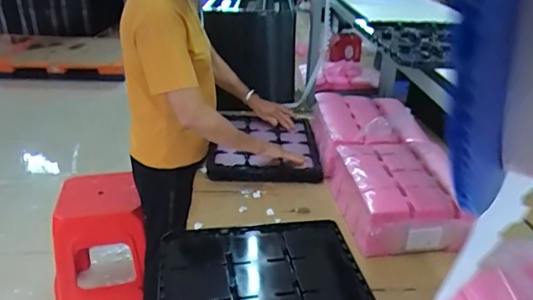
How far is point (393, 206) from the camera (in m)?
1.11
